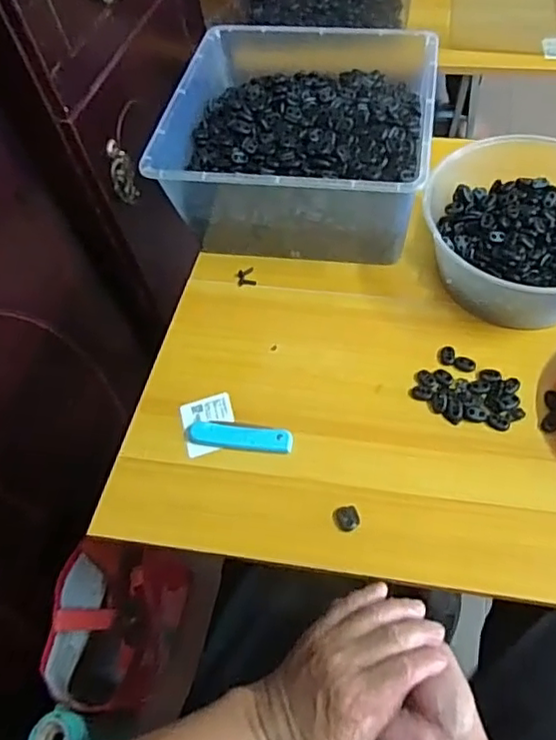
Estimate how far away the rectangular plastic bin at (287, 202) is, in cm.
74.1
